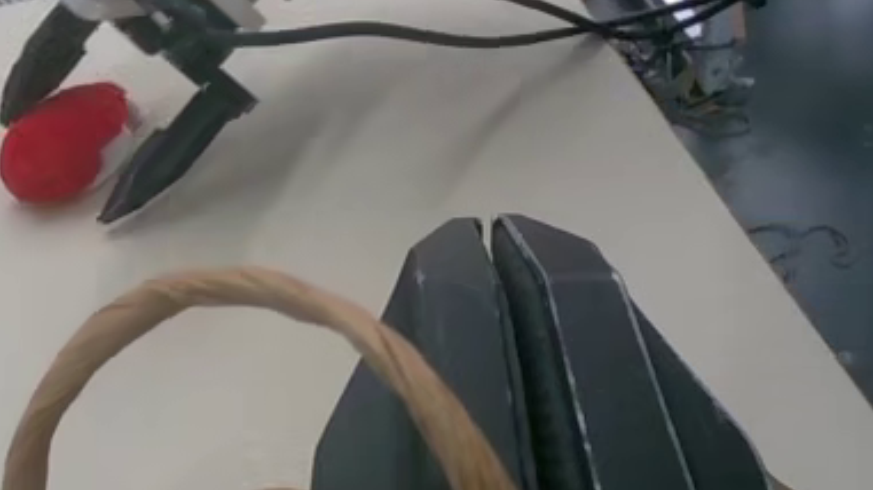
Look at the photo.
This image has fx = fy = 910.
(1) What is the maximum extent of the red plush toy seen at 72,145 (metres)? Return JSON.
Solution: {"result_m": 0.069}
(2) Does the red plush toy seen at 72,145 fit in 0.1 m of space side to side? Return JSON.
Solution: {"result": true}
